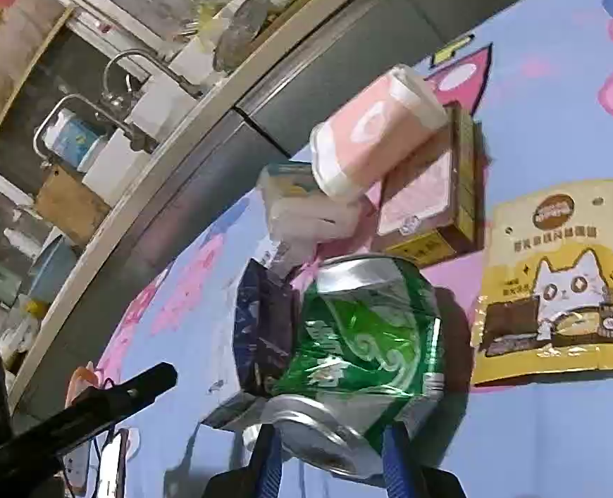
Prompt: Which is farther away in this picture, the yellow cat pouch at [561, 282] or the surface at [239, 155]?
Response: surface at [239, 155]

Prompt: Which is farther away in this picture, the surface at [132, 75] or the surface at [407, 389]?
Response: surface at [132, 75]

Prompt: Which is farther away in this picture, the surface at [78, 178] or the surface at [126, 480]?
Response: surface at [78, 178]

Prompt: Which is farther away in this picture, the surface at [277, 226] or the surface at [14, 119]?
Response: surface at [14, 119]

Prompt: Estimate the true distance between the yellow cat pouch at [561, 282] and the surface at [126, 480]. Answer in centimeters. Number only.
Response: 46.1

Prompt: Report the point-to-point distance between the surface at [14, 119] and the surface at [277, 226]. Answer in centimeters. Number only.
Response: 156.3

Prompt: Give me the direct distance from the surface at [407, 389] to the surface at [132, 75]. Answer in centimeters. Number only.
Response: 145.7

